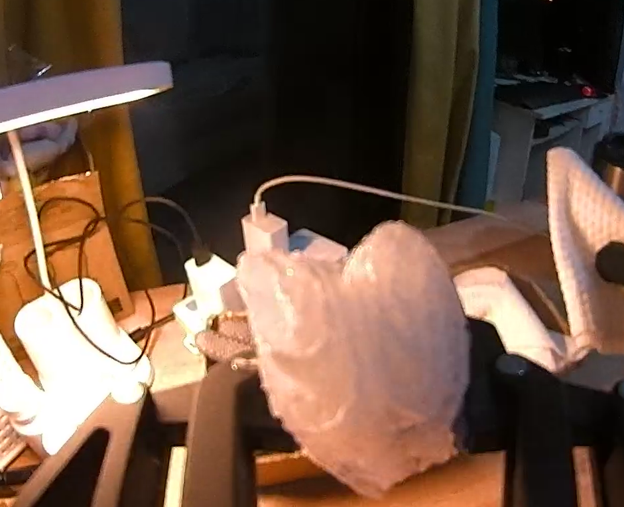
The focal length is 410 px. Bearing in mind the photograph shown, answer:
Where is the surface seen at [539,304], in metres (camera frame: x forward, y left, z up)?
(0.298, -0.185, -0.049)

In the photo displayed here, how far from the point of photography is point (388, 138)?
991 millimetres

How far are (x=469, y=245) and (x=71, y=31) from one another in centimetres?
53.5

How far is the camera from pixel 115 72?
151 millimetres

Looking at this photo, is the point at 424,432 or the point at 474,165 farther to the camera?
the point at 474,165

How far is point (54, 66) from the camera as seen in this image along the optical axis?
35.2 centimetres

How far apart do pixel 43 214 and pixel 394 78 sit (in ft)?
2.758

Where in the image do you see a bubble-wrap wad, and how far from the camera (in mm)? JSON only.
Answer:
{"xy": [359, 361], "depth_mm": 69}

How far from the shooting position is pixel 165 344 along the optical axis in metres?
0.376

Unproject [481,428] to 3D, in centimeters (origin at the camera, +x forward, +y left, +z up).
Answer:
(6.9, -3.1, -3.6)

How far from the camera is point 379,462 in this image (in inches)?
2.84

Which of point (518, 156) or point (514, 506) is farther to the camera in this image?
point (518, 156)

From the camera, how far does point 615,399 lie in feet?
0.203

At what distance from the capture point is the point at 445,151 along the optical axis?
981 mm

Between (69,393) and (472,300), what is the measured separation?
355 mm

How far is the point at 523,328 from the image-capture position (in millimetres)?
261

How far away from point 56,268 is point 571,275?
0.394 metres

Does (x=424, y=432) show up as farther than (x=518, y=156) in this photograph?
No
